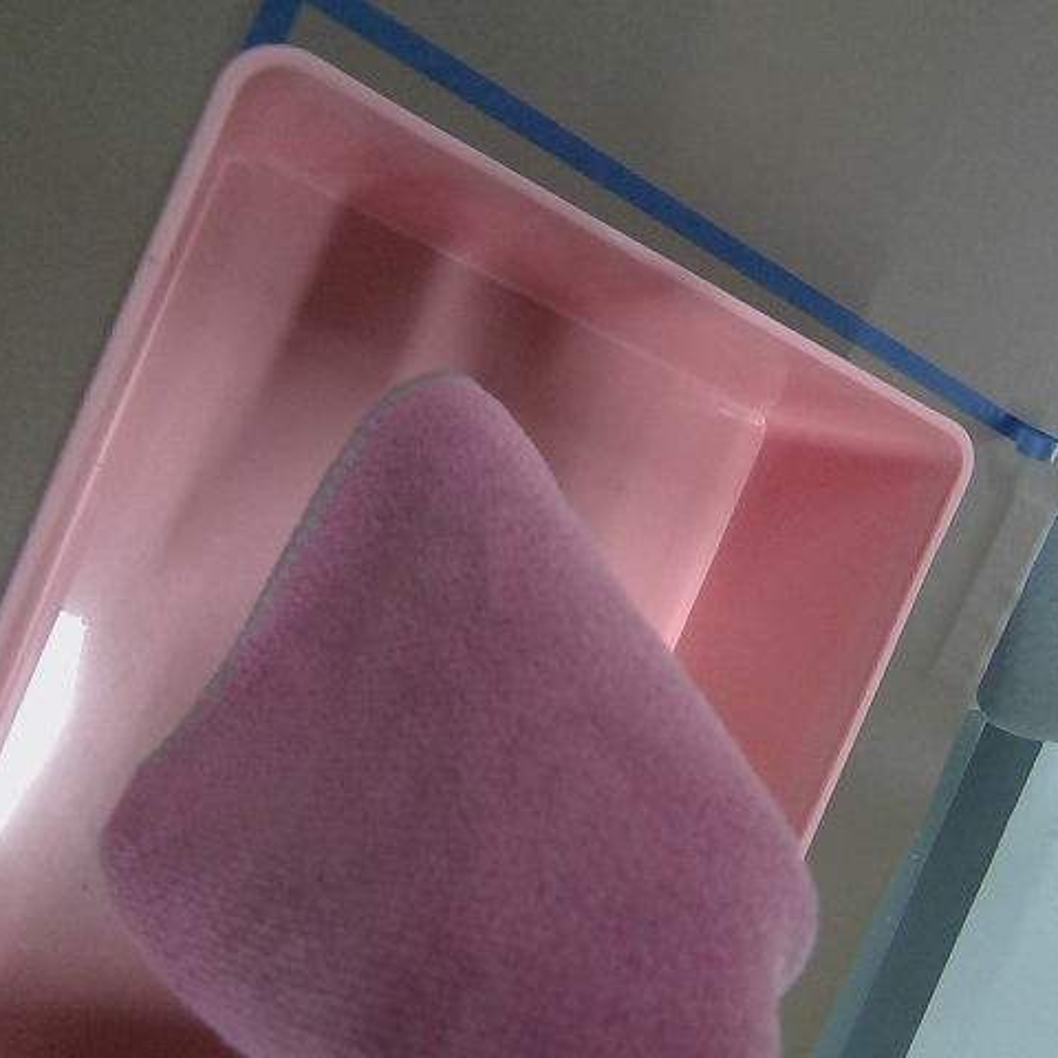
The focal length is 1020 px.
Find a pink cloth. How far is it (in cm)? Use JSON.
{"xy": [452, 816], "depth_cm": 15.1}
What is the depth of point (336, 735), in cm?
16.2
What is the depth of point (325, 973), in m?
0.141
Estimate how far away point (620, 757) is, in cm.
15.5
